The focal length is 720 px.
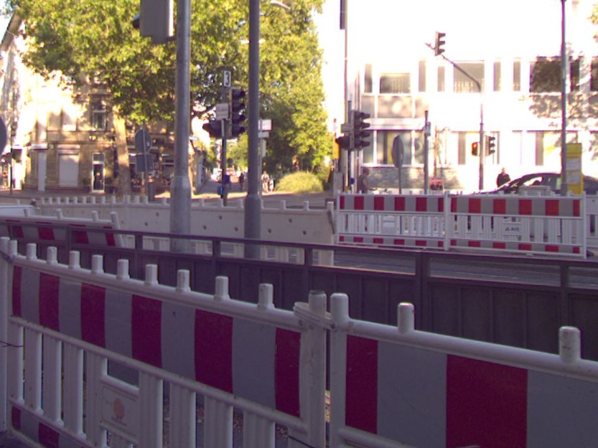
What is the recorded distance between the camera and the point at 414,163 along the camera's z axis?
3916 cm

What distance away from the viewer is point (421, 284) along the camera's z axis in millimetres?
10237

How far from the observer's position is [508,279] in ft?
38.1

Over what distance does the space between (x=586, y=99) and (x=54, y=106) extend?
3522 centimetres

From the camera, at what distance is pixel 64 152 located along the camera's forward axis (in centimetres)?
5162

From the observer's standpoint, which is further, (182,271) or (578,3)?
(578,3)

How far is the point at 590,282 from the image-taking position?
1097 centimetres

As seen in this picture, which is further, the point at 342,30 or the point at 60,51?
the point at 342,30

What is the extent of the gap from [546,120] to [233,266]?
114ft

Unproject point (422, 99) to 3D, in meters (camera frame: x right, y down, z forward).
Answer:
(6.41, -6.41, 38.75)

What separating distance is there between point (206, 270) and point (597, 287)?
18.0ft

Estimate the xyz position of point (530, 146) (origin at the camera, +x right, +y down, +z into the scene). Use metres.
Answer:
(11.81, -4.02, 39.15)

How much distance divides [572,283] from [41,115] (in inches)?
1885

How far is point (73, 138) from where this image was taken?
51629 millimetres

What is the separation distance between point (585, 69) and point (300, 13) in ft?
60.0

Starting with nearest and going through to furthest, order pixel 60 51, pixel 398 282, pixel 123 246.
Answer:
1. pixel 123 246
2. pixel 398 282
3. pixel 60 51

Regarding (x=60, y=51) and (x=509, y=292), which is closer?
(x=509, y=292)

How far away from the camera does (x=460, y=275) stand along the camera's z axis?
11415 mm

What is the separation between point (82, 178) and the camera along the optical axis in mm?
51836

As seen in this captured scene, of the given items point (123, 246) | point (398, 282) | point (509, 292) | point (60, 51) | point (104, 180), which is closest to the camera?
point (123, 246)

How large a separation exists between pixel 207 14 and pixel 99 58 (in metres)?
5.99

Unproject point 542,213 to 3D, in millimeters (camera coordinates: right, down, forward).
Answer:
(3774, -197, 11993)

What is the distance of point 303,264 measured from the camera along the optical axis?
6325 millimetres
